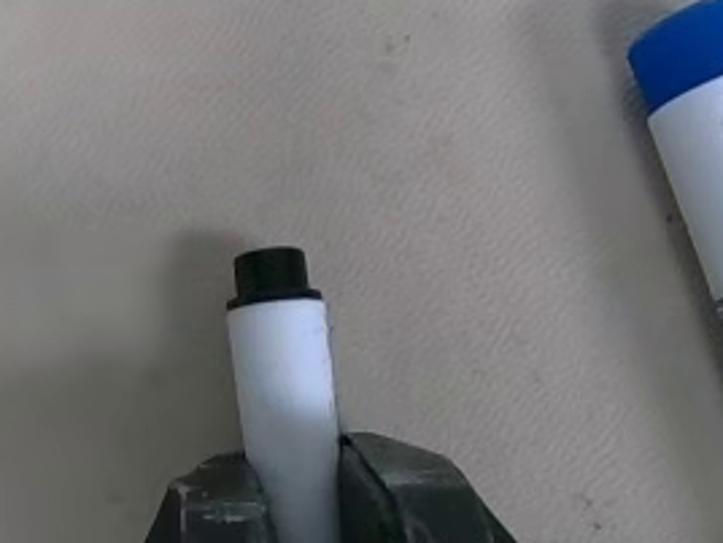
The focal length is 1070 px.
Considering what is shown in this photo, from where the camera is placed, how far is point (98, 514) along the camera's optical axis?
107 mm

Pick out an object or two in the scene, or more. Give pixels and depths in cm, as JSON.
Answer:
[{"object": "black marker", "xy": [281, 417], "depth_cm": 9.3}]

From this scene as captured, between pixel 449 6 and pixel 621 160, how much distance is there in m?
0.024

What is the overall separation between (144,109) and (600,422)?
0.058m

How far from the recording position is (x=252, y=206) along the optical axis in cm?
11.4

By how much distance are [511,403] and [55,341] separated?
4.8cm

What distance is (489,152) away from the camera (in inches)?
4.58

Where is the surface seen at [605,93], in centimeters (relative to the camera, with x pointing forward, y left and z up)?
(11.8, -2.5, 1.8)

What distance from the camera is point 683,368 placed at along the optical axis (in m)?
0.113

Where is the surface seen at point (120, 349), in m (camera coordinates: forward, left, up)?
(0.110, 0.025, -0.008)

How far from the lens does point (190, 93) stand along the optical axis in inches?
4.55

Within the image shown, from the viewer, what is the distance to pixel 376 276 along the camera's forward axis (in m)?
0.113

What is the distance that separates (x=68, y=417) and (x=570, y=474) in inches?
2.04

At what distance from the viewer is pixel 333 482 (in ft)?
0.302

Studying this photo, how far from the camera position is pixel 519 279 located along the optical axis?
0.374ft
